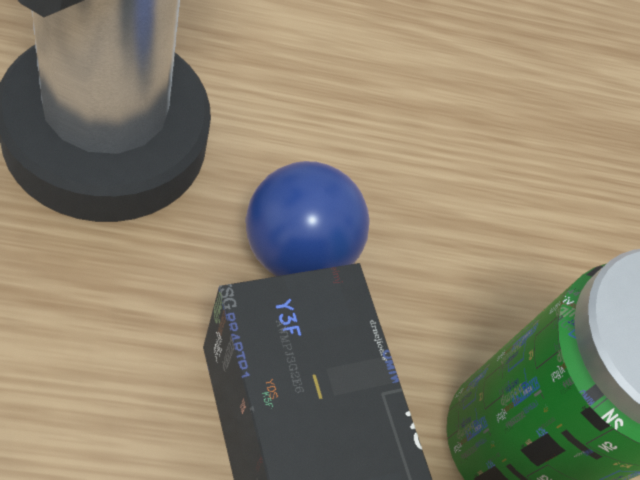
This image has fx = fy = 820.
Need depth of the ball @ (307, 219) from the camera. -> The distance from the camera to the ball @ (307, 219) is 41.2 cm.
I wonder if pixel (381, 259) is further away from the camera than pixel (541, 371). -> yes
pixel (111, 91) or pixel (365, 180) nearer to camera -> Between pixel (111, 91) and pixel (365, 180), the one that comes first in depth is pixel (111, 91).
